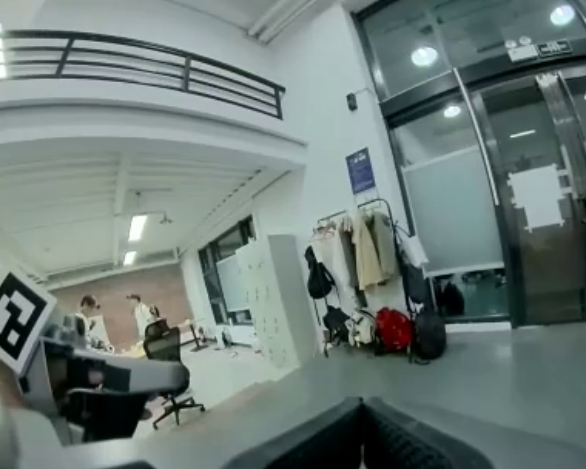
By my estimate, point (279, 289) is two hundred ninety-six centimetres from the camera.
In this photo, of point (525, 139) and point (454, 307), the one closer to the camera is point (525, 139).
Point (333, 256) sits two hundred twenty-seven centimetres from the camera.
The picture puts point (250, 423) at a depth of one hundred forty-nine centimetres.
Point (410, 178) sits two hundred thirty-nine centimetres from the camera.
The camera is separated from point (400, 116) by two hundred forty-one centimetres.
